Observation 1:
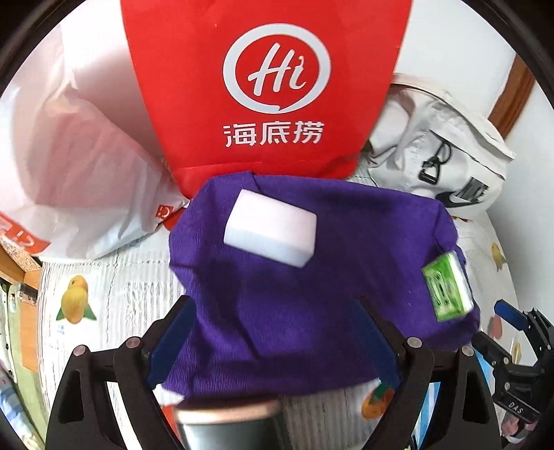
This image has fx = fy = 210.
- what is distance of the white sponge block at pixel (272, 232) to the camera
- 19.1 centimeters
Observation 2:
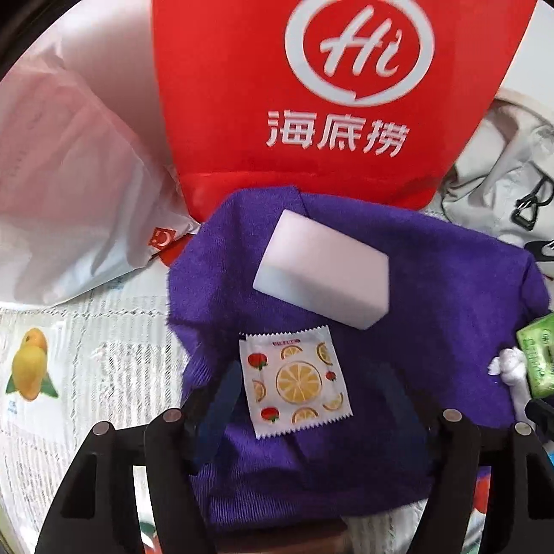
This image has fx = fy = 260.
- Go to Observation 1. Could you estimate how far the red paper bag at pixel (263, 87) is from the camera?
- 13.9 centimeters
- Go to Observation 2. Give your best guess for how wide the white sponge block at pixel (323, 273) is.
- 5.5 centimeters
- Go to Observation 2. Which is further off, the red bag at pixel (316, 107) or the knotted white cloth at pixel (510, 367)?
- the knotted white cloth
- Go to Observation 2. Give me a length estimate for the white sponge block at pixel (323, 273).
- 8.2 centimeters
